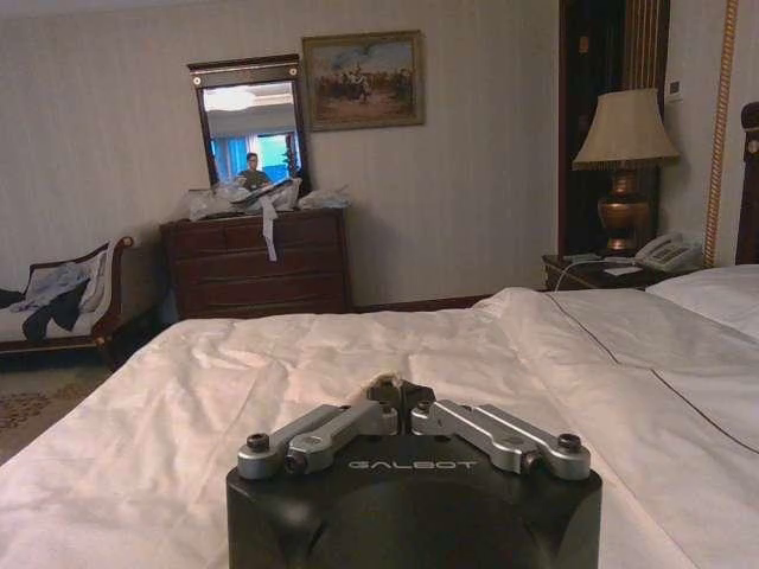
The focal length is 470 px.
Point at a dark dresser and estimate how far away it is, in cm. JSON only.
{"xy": [225, 277], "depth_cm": 303.6}
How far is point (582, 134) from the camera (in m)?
3.193
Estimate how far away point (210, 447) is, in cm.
83.2
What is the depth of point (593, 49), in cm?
304.7
